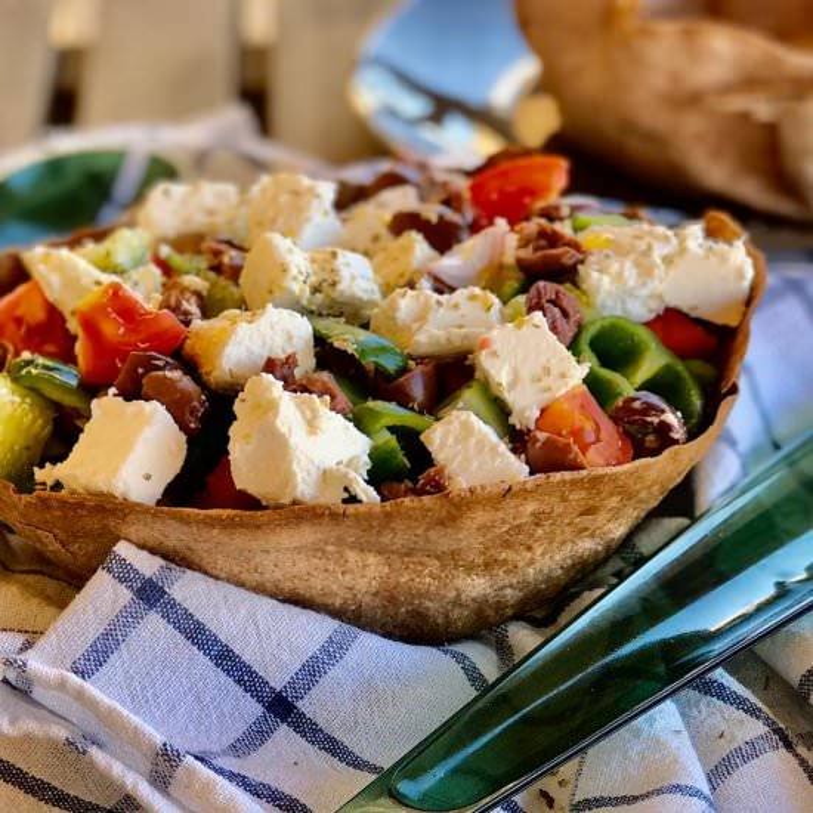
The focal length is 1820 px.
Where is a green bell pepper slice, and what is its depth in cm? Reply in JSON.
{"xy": [636, 367], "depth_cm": 44.0}
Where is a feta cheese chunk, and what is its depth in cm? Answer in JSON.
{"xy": [123, 453], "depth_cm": 40.1}
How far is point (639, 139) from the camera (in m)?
0.617
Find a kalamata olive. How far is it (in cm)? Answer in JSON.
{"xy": [432, 226], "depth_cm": 47.1}
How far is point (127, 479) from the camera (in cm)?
40.0
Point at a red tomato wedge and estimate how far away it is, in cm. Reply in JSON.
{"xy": [120, 331], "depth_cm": 42.9}
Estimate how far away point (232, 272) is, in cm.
46.4
